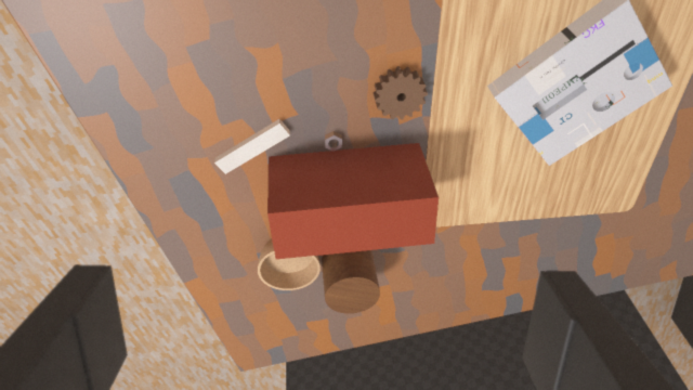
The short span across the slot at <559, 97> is 2 cm.
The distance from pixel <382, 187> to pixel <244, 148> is 11 cm.
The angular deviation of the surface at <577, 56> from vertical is 90 deg.
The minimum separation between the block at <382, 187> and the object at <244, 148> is 1 cm.
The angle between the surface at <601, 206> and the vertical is 90 deg.
